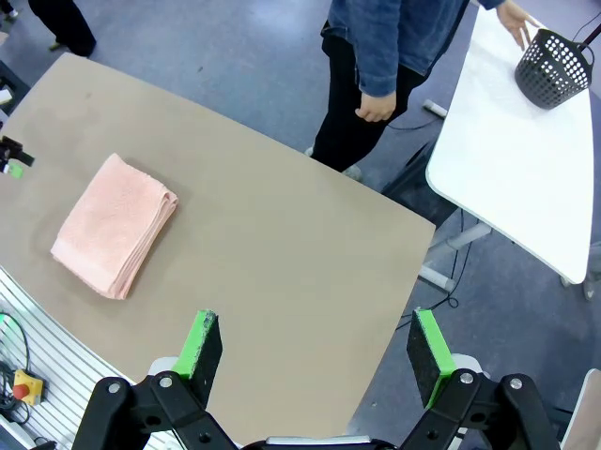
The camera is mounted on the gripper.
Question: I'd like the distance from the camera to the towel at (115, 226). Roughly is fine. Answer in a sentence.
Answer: Its depth is about 600 millimeters.

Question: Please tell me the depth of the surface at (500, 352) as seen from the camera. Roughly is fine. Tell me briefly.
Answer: Maybe 1562 millimeters.

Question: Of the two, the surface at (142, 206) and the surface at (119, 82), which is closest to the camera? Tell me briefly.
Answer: Closer: the surface at (142, 206)

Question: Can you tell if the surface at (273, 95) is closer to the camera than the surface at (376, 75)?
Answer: no

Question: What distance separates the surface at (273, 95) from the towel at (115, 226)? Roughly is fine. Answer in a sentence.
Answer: The distance is about 1458 millimeters.

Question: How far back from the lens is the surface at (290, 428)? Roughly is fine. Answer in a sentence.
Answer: The camera is 581 millimeters from the surface at (290, 428).

